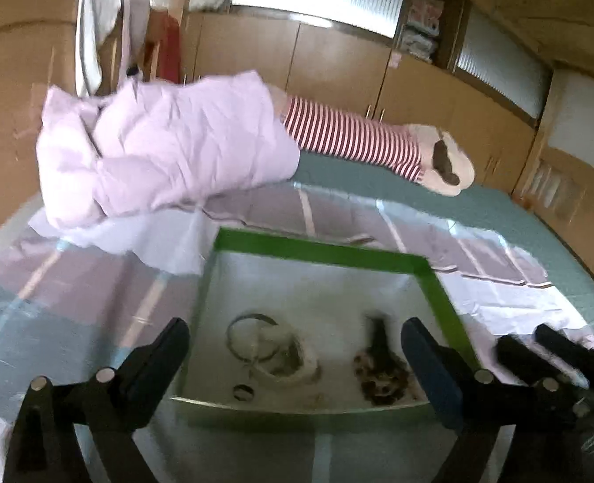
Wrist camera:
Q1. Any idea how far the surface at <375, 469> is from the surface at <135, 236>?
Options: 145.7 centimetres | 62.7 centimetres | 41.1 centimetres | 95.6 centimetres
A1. 41.1 centimetres

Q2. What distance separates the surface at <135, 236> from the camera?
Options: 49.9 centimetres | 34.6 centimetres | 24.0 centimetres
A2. 34.6 centimetres

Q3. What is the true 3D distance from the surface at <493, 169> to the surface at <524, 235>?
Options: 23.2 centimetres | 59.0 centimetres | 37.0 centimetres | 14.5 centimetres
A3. 59.0 centimetres

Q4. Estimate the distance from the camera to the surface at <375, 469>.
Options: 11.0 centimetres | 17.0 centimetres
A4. 17.0 centimetres

